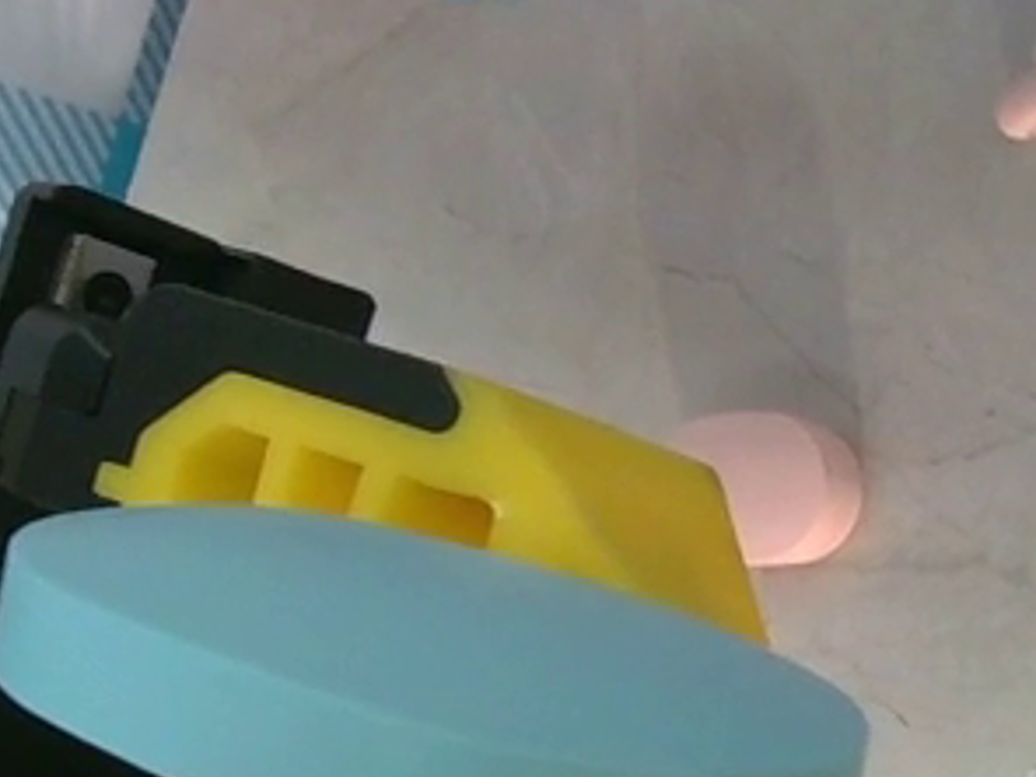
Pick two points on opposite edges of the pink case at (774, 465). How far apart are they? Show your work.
True span ≈ 4.4 cm
Edge pixels: (740, 411), (829, 554)
Apparent span = √((829 − 740)² + (554 − 411)²) = 168 px
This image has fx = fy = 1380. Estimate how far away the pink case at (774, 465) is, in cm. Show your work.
Depth = focal length × true span / apparent span = 1380 × 4.4 / 168 = 36.1 cm
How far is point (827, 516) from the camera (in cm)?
35.4
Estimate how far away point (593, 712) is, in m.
0.07
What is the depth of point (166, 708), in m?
0.07
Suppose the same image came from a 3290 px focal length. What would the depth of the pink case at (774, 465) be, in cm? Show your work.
Depth = focal length × true span / apparent span = 3290 × 4.4 / 168 = 86.2 cm
